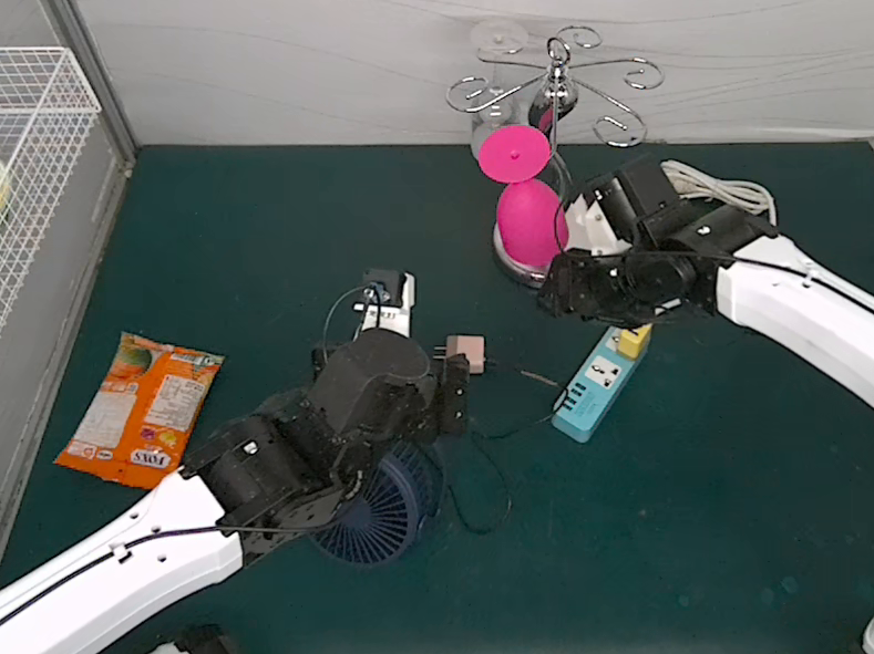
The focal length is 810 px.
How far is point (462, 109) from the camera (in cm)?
89.6
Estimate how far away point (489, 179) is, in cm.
83.7
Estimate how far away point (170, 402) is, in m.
0.94
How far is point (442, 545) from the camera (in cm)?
86.0
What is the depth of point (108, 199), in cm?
122.5
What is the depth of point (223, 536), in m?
0.49
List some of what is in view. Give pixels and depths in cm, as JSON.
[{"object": "orange snack packet", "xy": [147, 403], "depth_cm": 93.5}]
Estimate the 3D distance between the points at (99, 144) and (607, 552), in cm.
92.8
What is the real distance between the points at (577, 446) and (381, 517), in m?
0.26
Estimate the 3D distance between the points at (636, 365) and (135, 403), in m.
0.59
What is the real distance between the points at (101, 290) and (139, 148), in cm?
27.0
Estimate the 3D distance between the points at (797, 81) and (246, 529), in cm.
100.3
